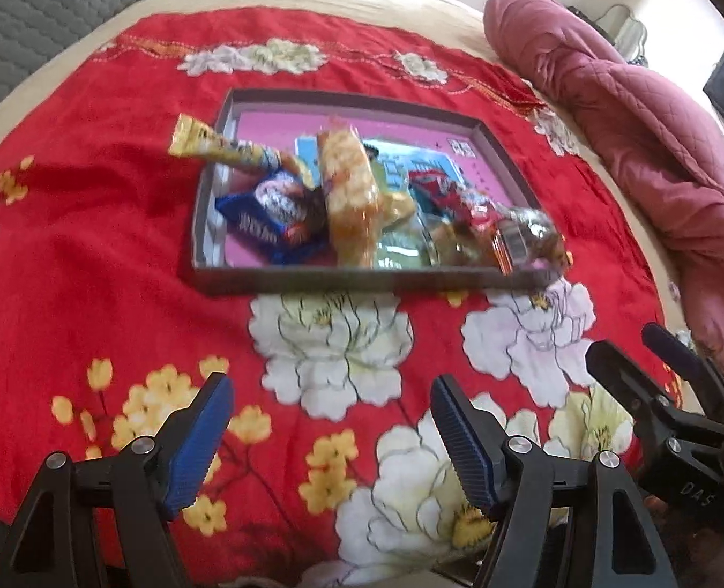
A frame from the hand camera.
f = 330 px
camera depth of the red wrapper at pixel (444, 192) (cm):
26
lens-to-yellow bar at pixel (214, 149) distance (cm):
20
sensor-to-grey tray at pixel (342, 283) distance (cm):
21
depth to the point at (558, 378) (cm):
23
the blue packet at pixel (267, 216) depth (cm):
20
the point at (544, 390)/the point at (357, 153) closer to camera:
point at (357, 153)
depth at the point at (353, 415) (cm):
18
